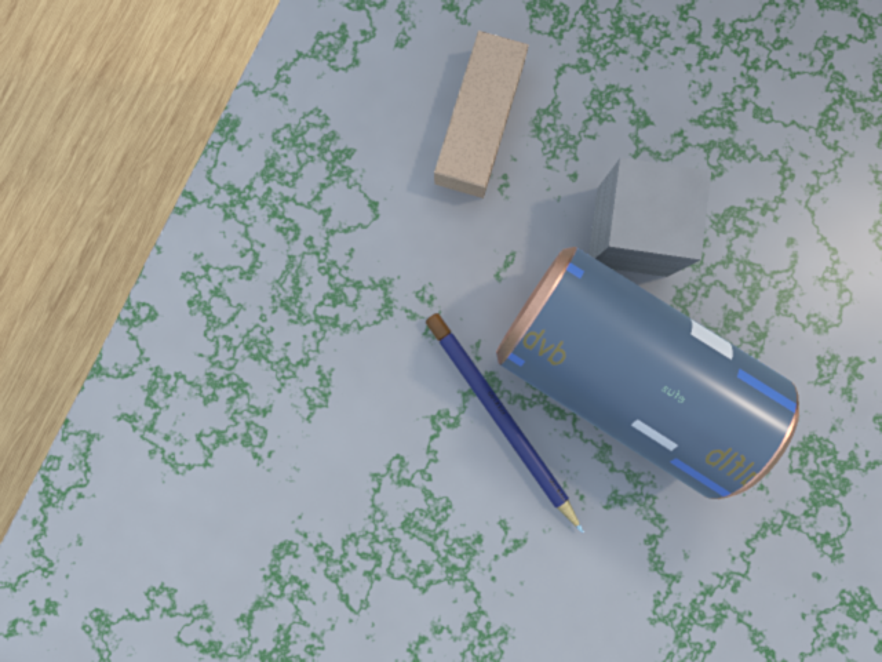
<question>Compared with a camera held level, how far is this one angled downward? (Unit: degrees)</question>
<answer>85</answer>
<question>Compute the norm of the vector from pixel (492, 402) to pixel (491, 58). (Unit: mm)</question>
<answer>179</answer>
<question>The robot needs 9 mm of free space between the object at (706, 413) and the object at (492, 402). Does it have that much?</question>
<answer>yes</answer>
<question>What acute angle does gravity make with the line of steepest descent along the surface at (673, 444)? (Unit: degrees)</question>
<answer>44</answer>
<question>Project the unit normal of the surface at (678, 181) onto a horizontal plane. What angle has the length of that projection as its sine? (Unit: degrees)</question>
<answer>0</answer>
